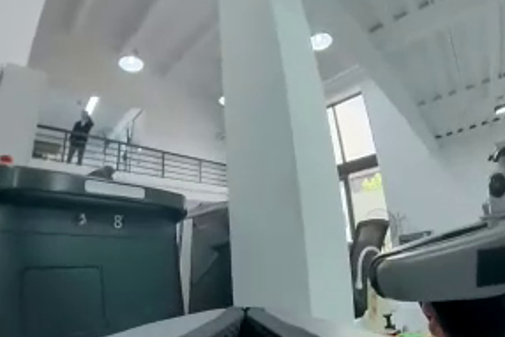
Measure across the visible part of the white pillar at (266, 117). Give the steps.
Actual size: about 28.3 cm
Edge pixels: (226, 120), (325, 115)
Size in pixels = sqrt((325 - 226)^2 + (120 - 115)^2) = 99 px
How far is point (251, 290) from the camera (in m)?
0.645
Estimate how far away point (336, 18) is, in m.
1.771
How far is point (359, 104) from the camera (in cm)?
518.1
